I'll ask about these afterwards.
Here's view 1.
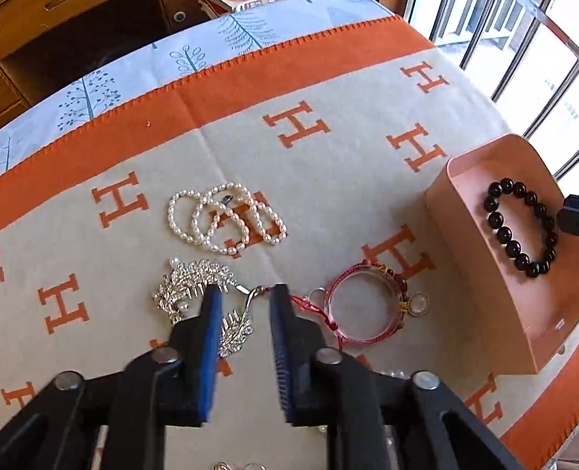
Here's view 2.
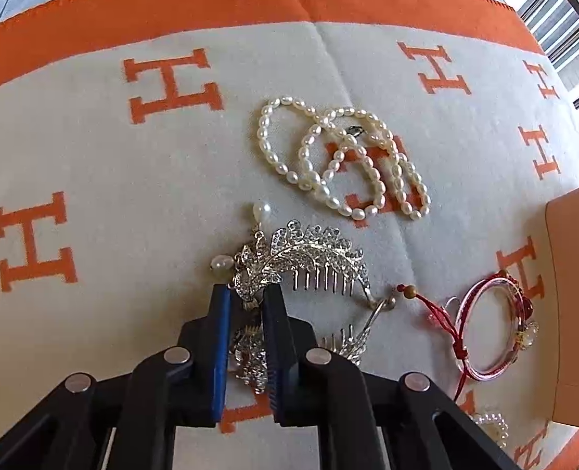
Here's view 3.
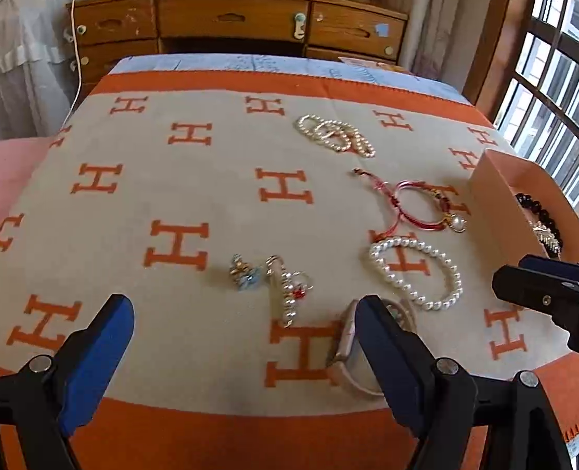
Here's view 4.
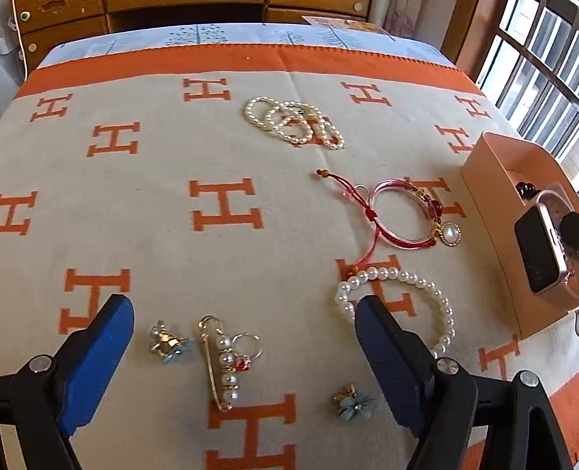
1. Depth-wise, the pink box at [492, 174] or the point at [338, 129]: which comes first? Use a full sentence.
Comparing the pink box at [492, 174] and the point at [338, 129], the smaller distance from the camera belongs to the pink box at [492, 174].
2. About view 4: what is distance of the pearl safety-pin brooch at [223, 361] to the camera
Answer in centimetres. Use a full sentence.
The camera is separated from the pearl safety-pin brooch at [223, 361] by 15.5cm.
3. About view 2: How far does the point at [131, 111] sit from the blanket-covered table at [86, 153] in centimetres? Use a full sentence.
The blanket-covered table at [86, 153] and the point at [131, 111] are 3.1cm apart.
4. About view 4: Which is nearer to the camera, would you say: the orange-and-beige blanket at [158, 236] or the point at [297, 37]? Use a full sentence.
Weighing the orange-and-beige blanket at [158, 236] against the point at [297, 37] for camera distance, the nearer is the orange-and-beige blanket at [158, 236].
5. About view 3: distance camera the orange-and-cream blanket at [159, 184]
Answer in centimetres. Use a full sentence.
The camera is separated from the orange-and-cream blanket at [159, 184] by 26.0cm.
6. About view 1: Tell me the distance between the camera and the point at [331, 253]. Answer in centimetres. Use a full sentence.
Seen from the camera, the point at [331, 253] lies at a depth of 24.0cm.
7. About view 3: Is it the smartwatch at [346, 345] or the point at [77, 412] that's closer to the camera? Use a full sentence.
From the camera's viewpoint, the closer of the smartwatch at [346, 345] and the point at [77, 412] is the point at [77, 412].
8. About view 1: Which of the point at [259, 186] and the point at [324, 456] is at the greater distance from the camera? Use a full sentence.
From the camera's viewpoint, the farther of the point at [259, 186] and the point at [324, 456] is the point at [259, 186].
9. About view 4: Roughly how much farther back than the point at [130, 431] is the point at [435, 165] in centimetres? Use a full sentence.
Subtracting the depth of the point at [130, 431] from that of the point at [435, 165] gives 14.7cm.
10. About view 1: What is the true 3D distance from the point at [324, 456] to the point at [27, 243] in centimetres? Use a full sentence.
The Euclidean distance from the point at [324, 456] to the point at [27, 243] measures 31.6cm.
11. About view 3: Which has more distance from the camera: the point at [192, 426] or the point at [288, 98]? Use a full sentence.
Ranking the point at [288, 98] and the point at [192, 426] by depth, the farther comes out as the point at [288, 98].
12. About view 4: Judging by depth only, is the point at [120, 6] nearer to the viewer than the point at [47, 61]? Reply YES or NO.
NO
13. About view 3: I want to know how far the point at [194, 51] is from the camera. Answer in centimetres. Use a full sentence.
The depth of the point at [194, 51] is 93.7cm.
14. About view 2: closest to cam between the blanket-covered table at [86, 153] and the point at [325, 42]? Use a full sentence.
Weighing the blanket-covered table at [86, 153] against the point at [325, 42] for camera distance, the nearer is the blanket-covered table at [86, 153].
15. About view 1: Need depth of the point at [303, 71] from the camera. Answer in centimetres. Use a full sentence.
The z-distance from the camera to the point at [303, 71] is 30.5cm.
